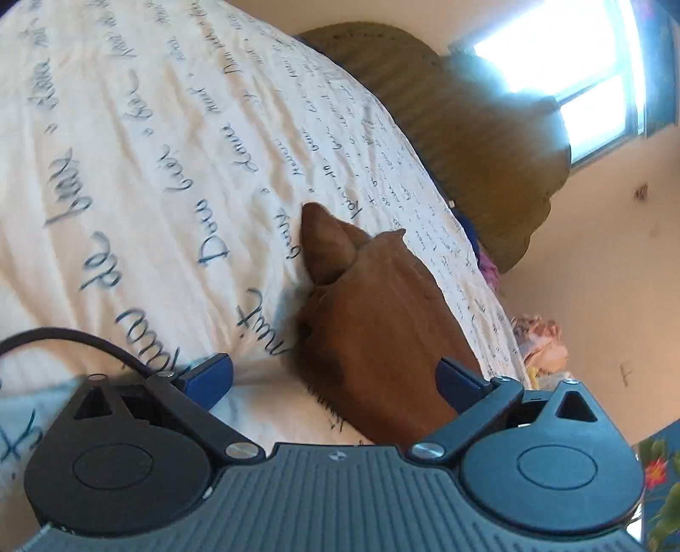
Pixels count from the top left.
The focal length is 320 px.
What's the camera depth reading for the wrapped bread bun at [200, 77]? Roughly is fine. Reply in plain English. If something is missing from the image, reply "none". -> none
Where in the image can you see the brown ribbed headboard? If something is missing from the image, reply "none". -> [459, 127]
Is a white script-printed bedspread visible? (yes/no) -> yes
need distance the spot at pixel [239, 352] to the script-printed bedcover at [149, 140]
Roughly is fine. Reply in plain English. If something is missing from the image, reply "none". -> It comes to 13 centimeters.
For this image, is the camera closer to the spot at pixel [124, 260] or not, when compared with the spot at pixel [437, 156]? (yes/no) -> yes
